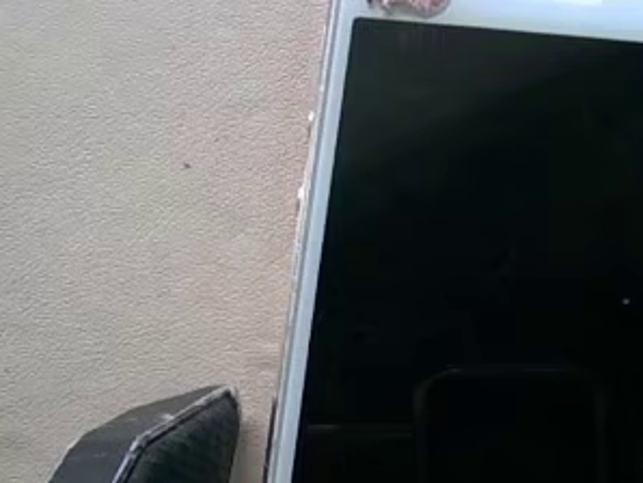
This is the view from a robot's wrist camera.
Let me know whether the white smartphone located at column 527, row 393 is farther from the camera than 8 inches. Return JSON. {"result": false}
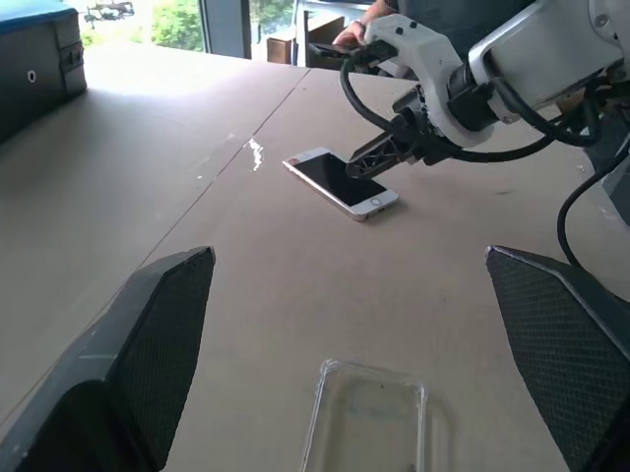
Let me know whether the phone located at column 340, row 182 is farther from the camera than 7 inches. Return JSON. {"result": true}
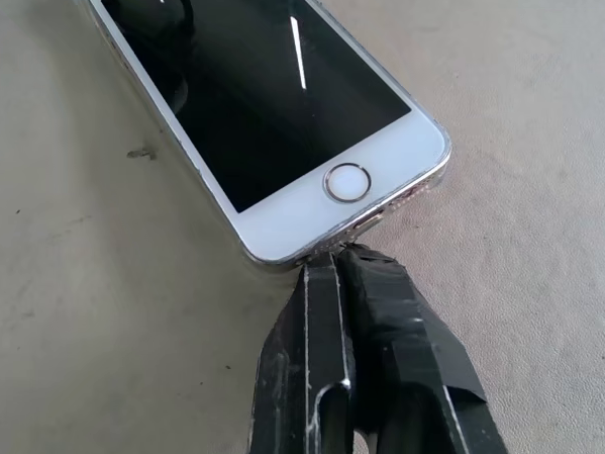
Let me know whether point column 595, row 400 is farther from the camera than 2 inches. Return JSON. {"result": true}
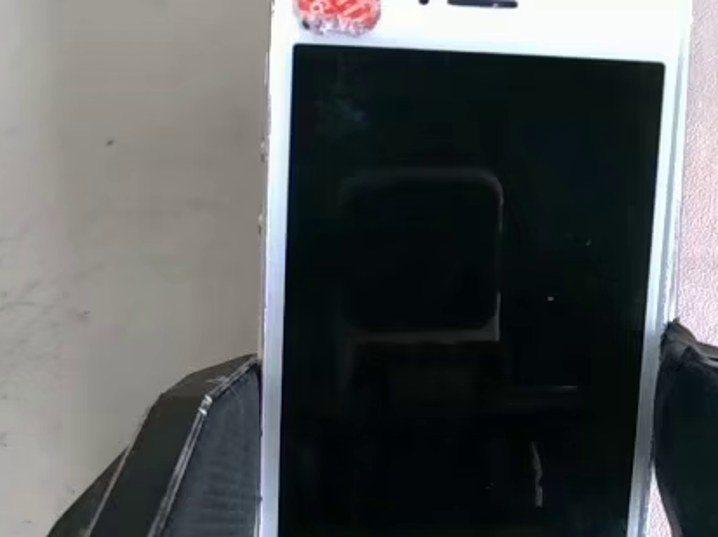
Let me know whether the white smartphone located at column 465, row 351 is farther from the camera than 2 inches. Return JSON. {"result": true}
